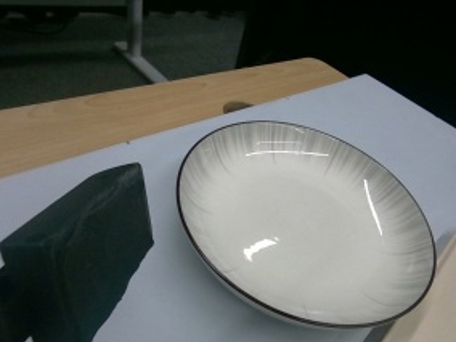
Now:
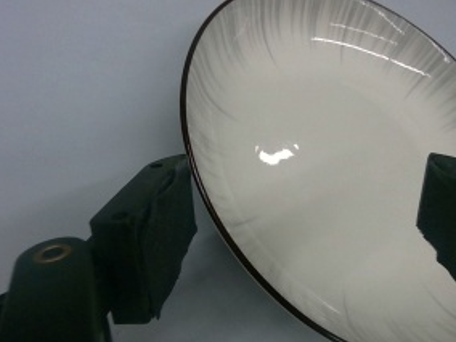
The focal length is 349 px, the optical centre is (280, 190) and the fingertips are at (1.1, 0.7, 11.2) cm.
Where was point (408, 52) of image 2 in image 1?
[318, 146]
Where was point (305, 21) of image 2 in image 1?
[244, 144]
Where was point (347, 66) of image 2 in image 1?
[280, 164]
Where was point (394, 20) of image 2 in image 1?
[302, 130]
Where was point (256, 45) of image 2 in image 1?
[216, 167]
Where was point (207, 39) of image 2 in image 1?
[186, 171]
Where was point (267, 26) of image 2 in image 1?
[220, 154]
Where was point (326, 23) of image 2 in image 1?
[258, 142]
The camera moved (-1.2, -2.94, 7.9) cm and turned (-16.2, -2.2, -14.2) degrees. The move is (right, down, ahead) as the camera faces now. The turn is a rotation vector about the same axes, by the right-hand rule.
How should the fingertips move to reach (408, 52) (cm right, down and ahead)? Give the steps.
In image 1: (318, 146)
Lens distortion: small
With the camera's turn undone = (318, 146) rotated by (16.2, 2.2, 14.2) degrees = (358, 53)
Shift in x = 358 - 408 = -50 px
Pixels from centre = 358 - 280 = 78 px
Depth = (focal length * move right - pixels from centre * move ahead) / shift = (349 * (-1.2) - 78 * 7.9) / (-50) = (-418.8 - 616.2) / (-50) = -1035 / (-50) = 20.7 cm
Right of the camera = (x - centre x) * depth / focal length = (408 - 280) * 20.7 / 349 = 7.6 cm
Down from the camera = (y - centre y) * depth / focal length = (52 - 190) * 20.7 / 349 = -8.2 cm
Offset = (right, down, depth) - fingertips = (7.6, -8.2, 20.7) - (1.1, 0.7, 11.2) = (6.5, -8.9, 9.5) cm
Between the fingers? no
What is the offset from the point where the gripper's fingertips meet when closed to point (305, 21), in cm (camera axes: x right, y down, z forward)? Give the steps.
In image 1: (244, 144)
Lens distortion: small
With the camera's turn undone = (244, 144) rotated by (16.2, 2.2, 14.2) degrees = (281, 31)
Shift in x = 281 - 305 = -24 px
Pixels from centre = 281 - 280 = 1 px
Depth = (focal length * move right - pixels from centre * move ahead) / shift = (349 * (-1.2) - 1 * 7.9) / (-24) = (-418.8 - 7.9) / (-24) = -426.7 / (-24) = 17.8 cm
Right of the camera = (x - centre x) * depth / focal length = (305 - 280) * 17.8 / 349 = 1.3 cm
Down from the camera = (y - centre y) * depth / focal length = (21 - 190) * 17.8 / 349 = -8.6 cm
Offset = (right, down, depth) - fingertips = (1.3, -8.6, 17.8) - (1.1, 0.7, 11.2) = (0.2, -9.3, 6.6) cm
Between the fingers? no
